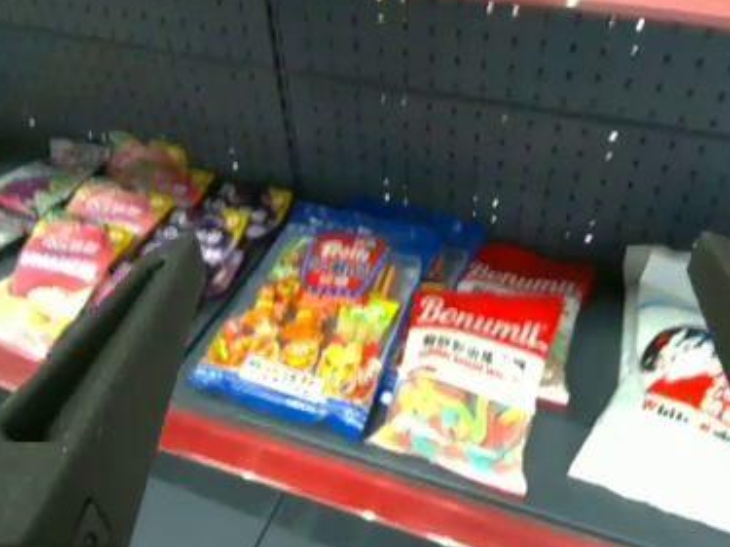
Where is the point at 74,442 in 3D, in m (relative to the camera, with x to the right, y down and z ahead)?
(-0.035, 0.021, 0.079)

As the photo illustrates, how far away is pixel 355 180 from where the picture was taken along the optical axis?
27.85 inches

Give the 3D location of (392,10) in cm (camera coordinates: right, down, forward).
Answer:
(2.4, -22.6, 55.2)

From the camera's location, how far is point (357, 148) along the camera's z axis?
0.677m

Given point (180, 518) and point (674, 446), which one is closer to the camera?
point (674, 446)

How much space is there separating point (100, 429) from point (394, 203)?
0.633m

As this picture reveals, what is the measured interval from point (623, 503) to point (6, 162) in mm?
837

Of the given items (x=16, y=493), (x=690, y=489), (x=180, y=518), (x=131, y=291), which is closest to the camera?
(x=16, y=493)

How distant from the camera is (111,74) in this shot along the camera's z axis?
28.98 inches

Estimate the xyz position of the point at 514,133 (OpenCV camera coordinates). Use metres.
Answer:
(0.140, -0.130, 0.592)

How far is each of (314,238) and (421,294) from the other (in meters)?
0.133

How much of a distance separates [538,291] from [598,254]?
0.101 meters

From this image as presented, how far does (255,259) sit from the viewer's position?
690 millimetres

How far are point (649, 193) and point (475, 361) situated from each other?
0.768 feet

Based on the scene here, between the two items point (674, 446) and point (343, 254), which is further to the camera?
point (343, 254)

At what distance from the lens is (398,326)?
563mm

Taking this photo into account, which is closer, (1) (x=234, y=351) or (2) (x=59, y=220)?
(1) (x=234, y=351)

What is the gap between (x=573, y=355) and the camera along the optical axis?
1.860ft

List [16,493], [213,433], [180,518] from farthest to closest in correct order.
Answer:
[180,518] → [213,433] → [16,493]

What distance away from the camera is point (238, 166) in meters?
0.762

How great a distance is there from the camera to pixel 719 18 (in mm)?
181

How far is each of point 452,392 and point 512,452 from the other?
0.065 m

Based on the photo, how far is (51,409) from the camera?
86 millimetres
